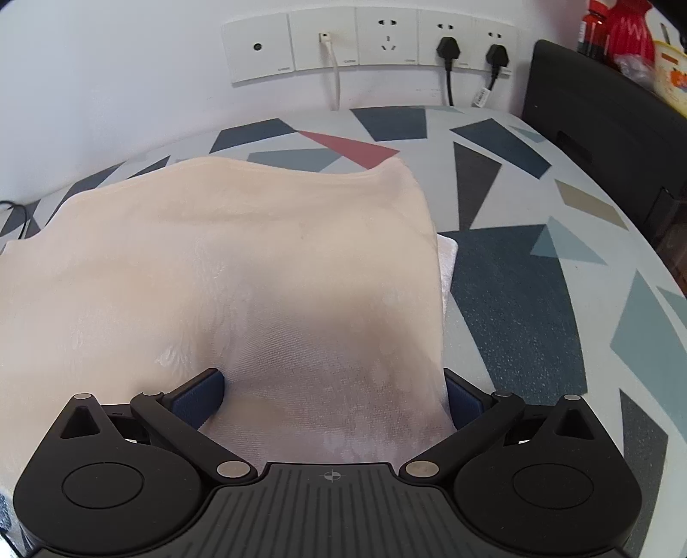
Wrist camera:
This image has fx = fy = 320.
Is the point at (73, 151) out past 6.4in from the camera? Yes.
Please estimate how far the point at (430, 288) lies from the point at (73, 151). The point at (430, 288) and the point at (73, 151) are 21.9in apart.
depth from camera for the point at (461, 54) The point at (461, 54) is at a depth of 13.1in.
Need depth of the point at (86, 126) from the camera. The point at (86, 126) has a depth from the camera of 13.1in.
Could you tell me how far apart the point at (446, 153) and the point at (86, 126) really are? The point at (86, 126) lies at a distance from the point at (446, 153) of about 20.0in.
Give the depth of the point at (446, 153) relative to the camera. The point at (446, 153) appears at a camera distance of 11.7in.
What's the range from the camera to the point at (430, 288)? Looking through the camera, the point at (430, 288) is about 5.2in away.
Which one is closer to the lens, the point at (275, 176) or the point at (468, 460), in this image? Comparing the point at (275, 176) and the point at (468, 460), the smaller distance from the camera belongs to the point at (468, 460).
